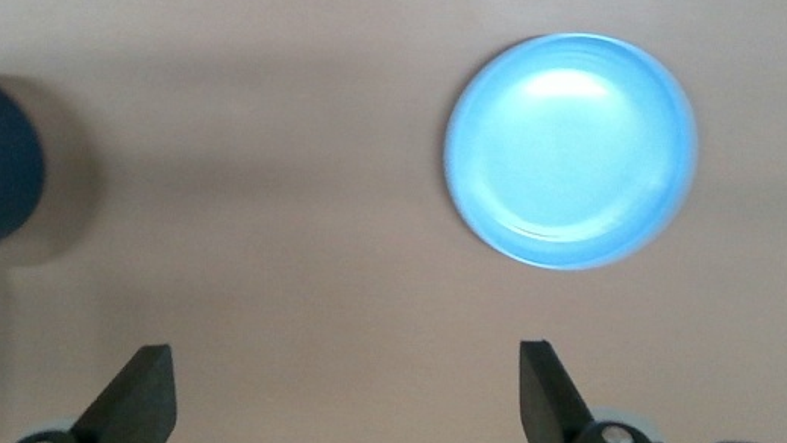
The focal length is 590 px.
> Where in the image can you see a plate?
(570, 152)
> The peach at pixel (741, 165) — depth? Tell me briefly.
I can't answer that: there isn't a peach in the photo.
